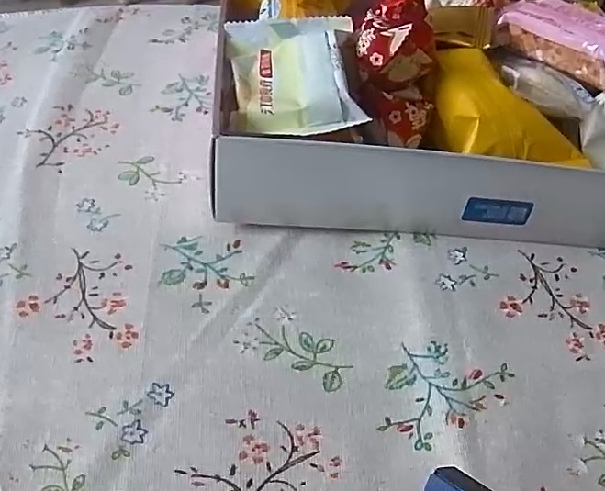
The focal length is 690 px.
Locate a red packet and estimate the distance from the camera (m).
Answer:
(397, 45), 0.303 m

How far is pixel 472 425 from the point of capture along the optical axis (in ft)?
0.782

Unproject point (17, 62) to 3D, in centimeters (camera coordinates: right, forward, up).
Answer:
(-17.4, 39.4, 11.8)

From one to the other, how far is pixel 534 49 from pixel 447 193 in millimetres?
124

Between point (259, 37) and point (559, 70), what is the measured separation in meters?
0.159

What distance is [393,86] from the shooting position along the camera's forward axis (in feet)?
1.054

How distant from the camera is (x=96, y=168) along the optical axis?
1.073 ft

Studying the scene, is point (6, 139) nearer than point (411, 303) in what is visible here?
No

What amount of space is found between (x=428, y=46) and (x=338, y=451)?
0.188 meters

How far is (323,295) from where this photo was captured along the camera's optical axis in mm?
281

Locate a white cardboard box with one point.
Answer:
(453, 206)

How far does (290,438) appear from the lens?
234mm

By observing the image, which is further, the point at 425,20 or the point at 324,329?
the point at 425,20

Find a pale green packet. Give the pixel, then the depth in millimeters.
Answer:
[287,86], 299 millimeters

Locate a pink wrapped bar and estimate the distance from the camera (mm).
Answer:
(581,40), 317 mm

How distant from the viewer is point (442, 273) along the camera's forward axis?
290 mm

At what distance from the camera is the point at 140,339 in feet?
0.845

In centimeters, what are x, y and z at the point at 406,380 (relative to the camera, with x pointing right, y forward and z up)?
(4.0, 25.5, -5.0)

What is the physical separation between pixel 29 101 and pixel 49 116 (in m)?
0.024

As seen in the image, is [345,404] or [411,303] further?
[411,303]

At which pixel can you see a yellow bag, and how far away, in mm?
(489, 114), 304 mm

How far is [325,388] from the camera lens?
25.0 centimetres
